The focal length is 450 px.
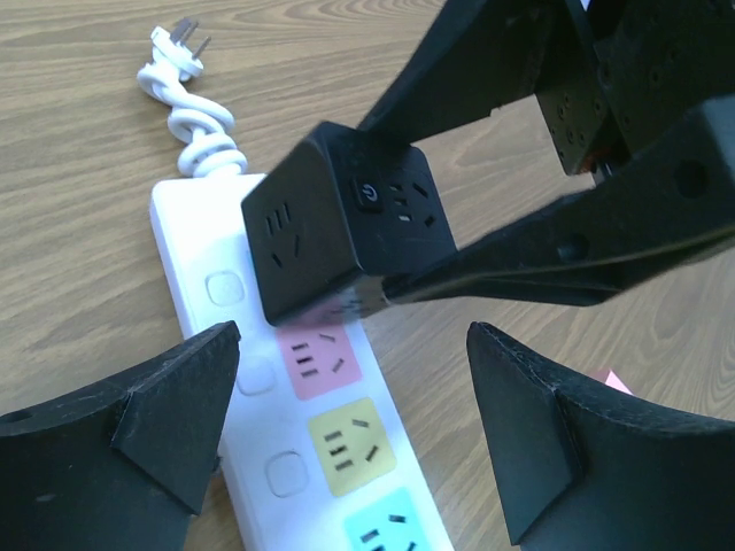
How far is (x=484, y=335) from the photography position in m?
0.135

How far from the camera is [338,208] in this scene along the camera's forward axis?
14.3 cm

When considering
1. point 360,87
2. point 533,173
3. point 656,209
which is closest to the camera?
point 656,209

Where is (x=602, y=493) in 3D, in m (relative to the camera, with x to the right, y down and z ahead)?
(0.035, 0.032, 0.066)

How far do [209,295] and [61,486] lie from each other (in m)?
0.132

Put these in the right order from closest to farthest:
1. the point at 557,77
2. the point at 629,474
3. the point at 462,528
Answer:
the point at 629,474 → the point at 557,77 → the point at 462,528

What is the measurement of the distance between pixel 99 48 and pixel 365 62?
0.624 ft

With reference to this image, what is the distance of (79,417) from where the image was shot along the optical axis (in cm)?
7.3

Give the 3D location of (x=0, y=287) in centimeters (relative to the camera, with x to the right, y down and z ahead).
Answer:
(-15.7, 0.2, 18.9)

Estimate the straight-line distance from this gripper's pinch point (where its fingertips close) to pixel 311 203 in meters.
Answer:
0.045

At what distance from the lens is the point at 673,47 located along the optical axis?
93mm

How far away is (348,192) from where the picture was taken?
0.480ft

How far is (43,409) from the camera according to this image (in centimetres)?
7.9

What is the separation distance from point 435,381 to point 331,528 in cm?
11.2

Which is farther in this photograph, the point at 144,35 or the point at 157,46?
the point at 144,35

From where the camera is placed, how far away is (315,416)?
0.608 ft

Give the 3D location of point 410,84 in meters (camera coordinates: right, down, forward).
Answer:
(0.013, -0.066, 0.151)

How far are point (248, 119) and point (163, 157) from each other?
0.063m

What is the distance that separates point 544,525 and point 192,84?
0.294 m

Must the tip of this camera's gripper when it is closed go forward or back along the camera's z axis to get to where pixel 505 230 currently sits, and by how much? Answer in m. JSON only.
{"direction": "back", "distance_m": 0.026}

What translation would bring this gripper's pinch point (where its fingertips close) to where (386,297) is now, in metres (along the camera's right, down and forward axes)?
(0.011, -0.010, 0.012)

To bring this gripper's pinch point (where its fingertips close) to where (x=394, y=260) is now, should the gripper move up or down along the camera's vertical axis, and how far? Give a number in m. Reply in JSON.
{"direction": "up", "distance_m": 0.023}

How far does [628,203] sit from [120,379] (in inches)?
4.43

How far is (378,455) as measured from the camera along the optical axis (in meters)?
0.188

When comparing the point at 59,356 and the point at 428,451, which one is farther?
the point at 428,451

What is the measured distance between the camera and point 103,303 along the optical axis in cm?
20.3

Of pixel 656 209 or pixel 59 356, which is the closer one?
pixel 656 209
